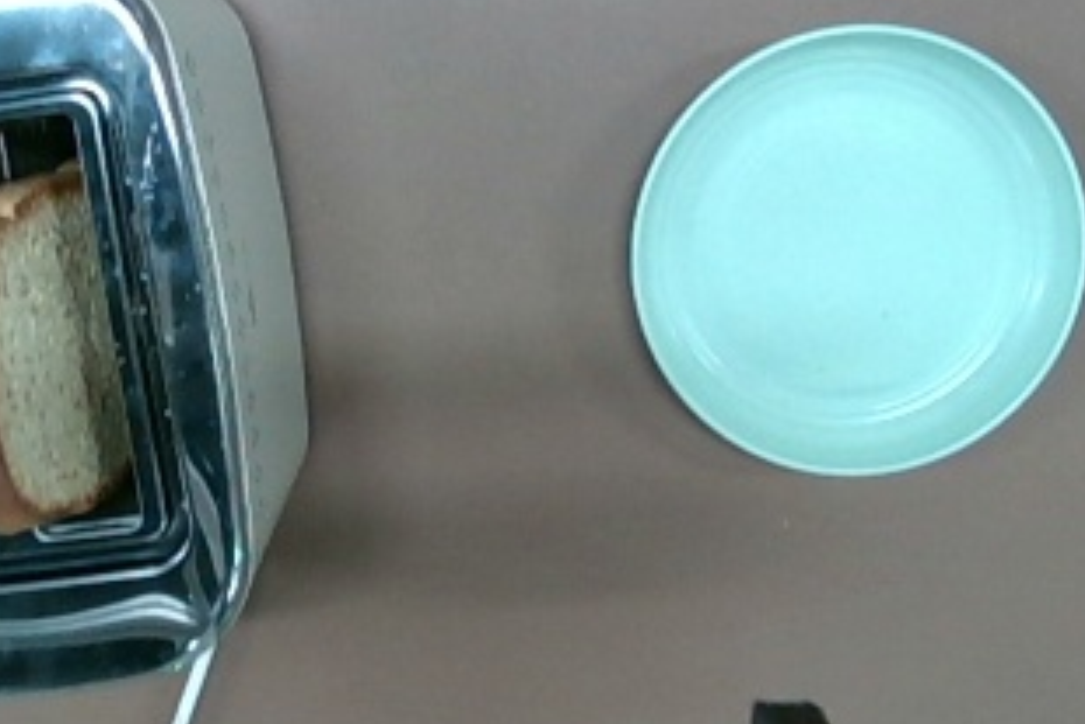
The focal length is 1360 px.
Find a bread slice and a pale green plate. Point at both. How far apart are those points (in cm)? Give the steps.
Bread slice: pixel (15, 323), depth ~ 41.5 cm
Pale green plate: pixel (862, 229), depth ~ 60.5 cm
Difference across the image ~ 31.9 cm
Depth difference = 60.5 - 41.5 = 19.0 cm
Total distance = sqrt(difference across the image**2 + depth difference**2) = sqrt(31.9**2 + 19.0**2) = 37.1 cm
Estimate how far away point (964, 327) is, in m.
0.61
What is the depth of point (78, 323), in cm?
45.2
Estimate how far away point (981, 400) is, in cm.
60.3
